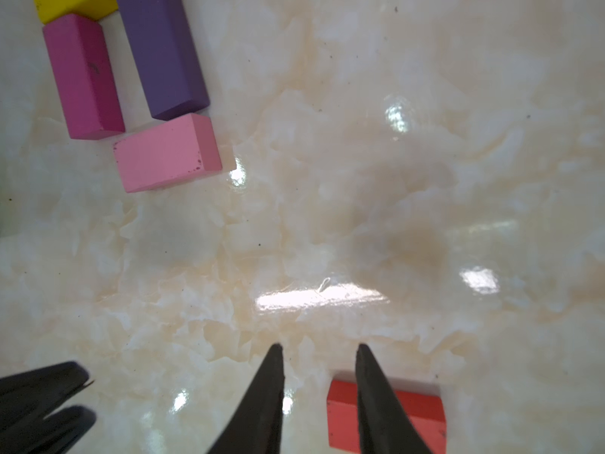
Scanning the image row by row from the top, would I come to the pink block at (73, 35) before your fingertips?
yes
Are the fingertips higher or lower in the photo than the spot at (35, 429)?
higher
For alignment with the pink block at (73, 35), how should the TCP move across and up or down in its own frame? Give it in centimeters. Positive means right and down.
[-14.6, -11.1]
